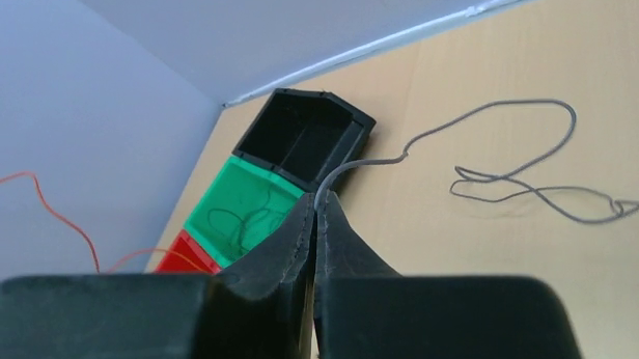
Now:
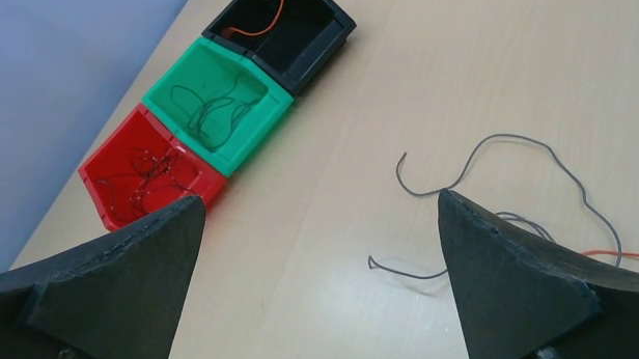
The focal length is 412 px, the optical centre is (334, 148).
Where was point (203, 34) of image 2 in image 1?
[234, 153]
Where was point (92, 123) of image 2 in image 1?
[144, 248]
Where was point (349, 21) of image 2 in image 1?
[367, 119]
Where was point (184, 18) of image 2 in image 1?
[218, 133]
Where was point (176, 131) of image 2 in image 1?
[216, 256]
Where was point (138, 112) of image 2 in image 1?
[181, 239]
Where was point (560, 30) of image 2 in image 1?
[586, 95]
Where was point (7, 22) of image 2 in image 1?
[64, 169]
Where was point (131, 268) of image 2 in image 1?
on the gripper
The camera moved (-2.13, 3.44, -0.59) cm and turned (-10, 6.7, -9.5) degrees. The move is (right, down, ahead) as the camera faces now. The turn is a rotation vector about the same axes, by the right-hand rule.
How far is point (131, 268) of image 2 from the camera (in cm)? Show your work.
Same point in image 1: it moves with the camera, so can't triangulate
Depth by eye ≈ 9.6 cm
